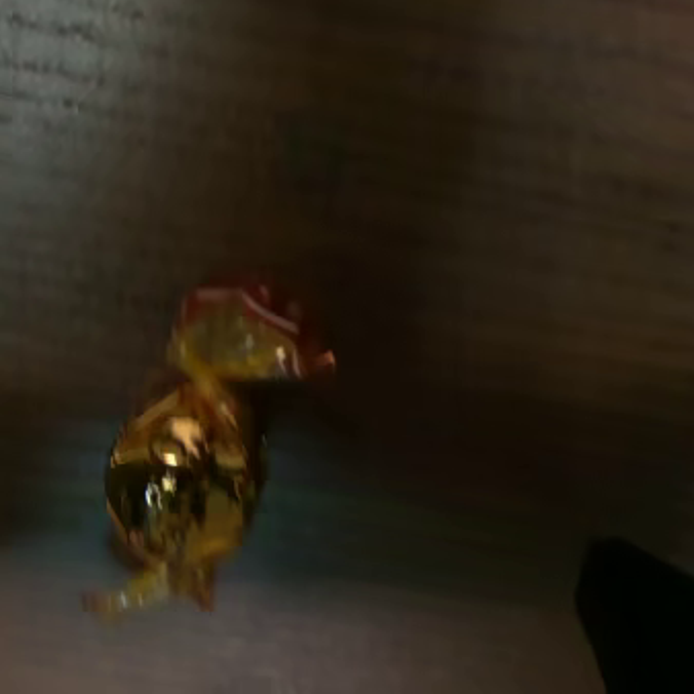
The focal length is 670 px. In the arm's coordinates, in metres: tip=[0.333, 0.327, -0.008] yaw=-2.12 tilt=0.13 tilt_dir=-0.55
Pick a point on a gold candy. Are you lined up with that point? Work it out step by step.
Gold candy: at (187, 475)
Where the gripper would land: (274, 522)
Gap right in the image ~ -0.011 m
Gap up in the image ~ 0.018 m
Image right, in the arm's axes = (cos(yaw), sin(yaw)) = (cos(-2.12), sin(-2.12)) = (-0.522, -0.853)
Image up, in the arm's axes = (-sin(yaw), cos(yaw)) = (0.853, -0.522)
Move = gap right * image right + gap up * image up = -0.011 * (-0.522, -0.853) + 0.018 * (0.853, -0.522) = (0.021, 0.000) m
New position = tip + move = (0.333, 0.327) + (0.021, 0.000) = (0.354, 0.327) m
Distance to move = sqrt(0.021**2 + 0.000**2) = 0.021 m
Lined up (within 0.02 m)? 0.021 >= 0.02, so no
